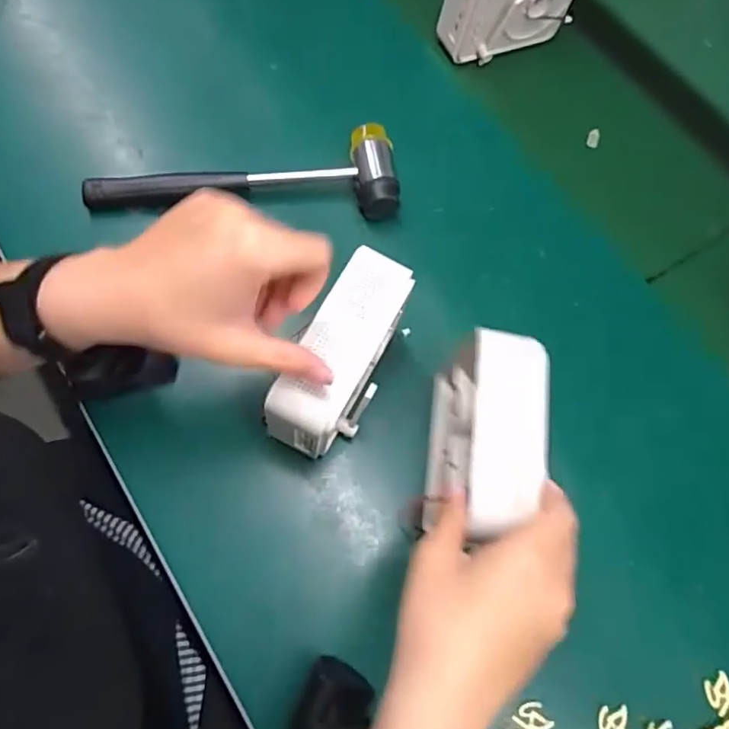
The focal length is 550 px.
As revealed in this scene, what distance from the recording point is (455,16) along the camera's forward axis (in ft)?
1.722

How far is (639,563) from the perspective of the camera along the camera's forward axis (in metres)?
0.396

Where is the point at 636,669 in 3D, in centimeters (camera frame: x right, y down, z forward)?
(17.6, 19.9, 37.1)

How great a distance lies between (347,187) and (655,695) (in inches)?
16.92

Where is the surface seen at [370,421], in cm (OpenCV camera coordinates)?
(0.3, 4.5, 44.0)

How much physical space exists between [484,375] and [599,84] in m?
0.409

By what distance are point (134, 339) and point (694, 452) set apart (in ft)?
1.354

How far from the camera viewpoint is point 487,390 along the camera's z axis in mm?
340

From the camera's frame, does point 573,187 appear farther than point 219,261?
Yes

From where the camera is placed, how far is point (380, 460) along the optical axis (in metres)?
0.435

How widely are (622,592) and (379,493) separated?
0.586 feet

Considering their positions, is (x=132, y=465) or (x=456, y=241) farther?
(x=456, y=241)

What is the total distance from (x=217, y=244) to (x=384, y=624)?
11.17 inches

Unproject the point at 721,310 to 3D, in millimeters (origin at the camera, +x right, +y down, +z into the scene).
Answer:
(311, -48, 500)

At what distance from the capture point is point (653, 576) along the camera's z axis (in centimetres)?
39.4

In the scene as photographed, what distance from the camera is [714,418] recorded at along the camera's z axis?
0.454m

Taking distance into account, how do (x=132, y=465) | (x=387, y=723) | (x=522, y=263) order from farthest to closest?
(x=522, y=263)
(x=132, y=465)
(x=387, y=723)

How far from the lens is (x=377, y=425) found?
44.0 cm

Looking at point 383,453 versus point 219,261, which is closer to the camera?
point 219,261

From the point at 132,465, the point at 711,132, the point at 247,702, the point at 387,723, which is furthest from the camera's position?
the point at 711,132

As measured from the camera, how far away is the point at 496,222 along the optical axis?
0.487 meters

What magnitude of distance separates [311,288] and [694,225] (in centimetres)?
41.8

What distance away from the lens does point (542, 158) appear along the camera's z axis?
0.529 m
